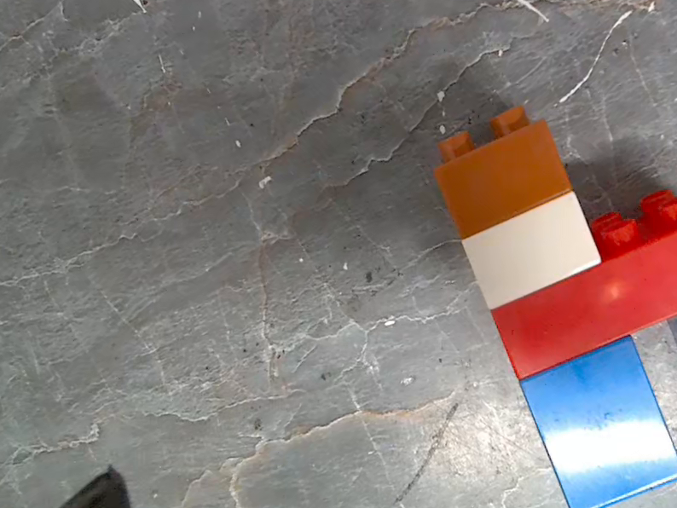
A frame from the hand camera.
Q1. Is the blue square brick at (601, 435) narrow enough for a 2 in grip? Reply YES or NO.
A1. YES.

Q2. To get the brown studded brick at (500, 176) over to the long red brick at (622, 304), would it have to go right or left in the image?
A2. Right.

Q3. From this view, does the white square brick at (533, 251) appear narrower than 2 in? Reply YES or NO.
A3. YES.

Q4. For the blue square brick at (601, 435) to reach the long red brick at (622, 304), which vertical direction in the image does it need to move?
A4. Up.

